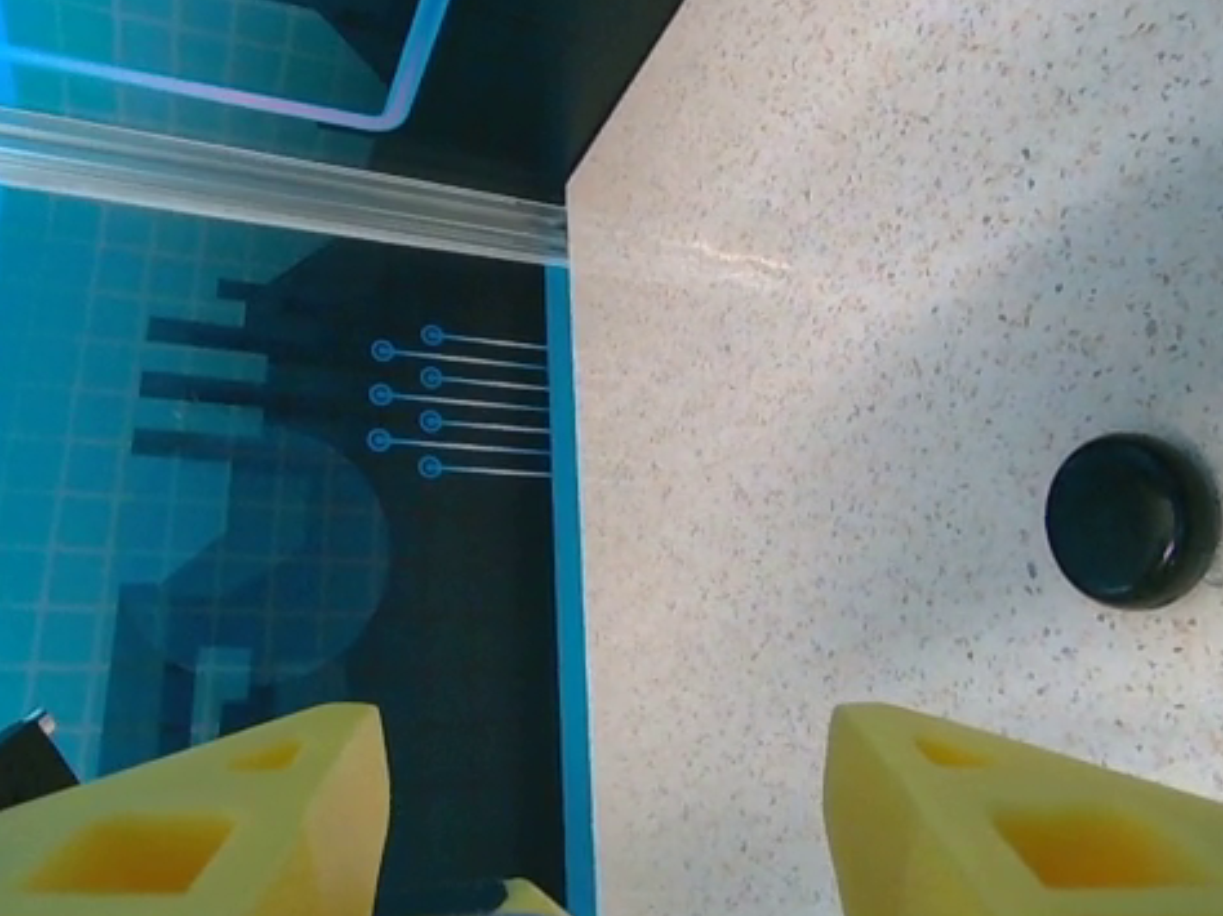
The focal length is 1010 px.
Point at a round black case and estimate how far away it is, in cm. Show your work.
Location: (1133, 522)
Opposite edges: (1046, 521), (1221, 521)
Size in pixels = 1221 - 1046 = 175 px
Physical size ≈ 4.6 cm
Depth = focal length · physical size / size in pixels = 1010 · 4.6 / 175 = 26.5 cm
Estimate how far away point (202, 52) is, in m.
0.679
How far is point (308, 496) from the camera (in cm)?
72.7
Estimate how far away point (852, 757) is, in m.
0.086
